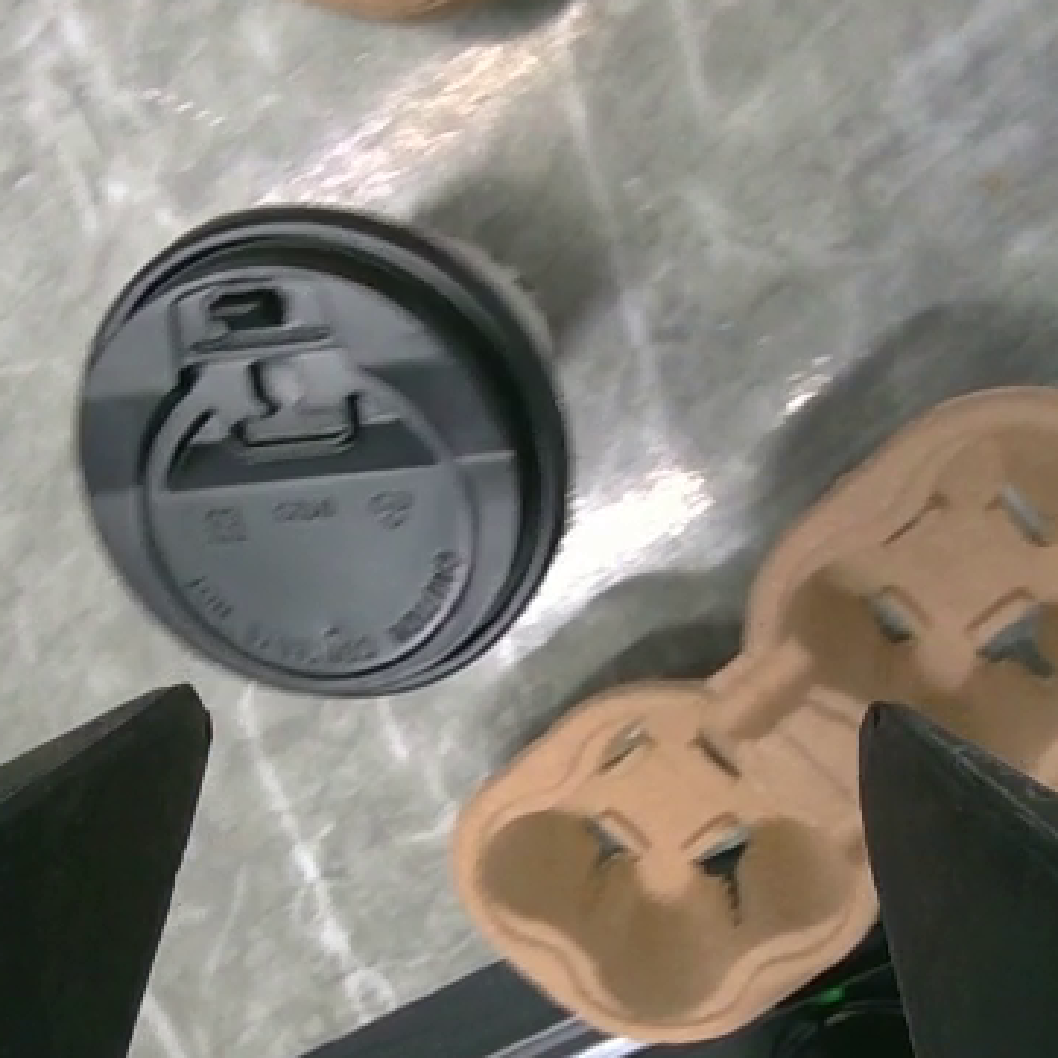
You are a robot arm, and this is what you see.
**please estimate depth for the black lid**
The camera is separated from the black lid by 0.194 meters.

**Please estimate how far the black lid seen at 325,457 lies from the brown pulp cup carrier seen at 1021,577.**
The real-world distance between the black lid seen at 325,457 and the brown pulp cup carrier seen at 1021,577 is approximately 0.204 meters.

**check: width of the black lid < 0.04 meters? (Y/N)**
N

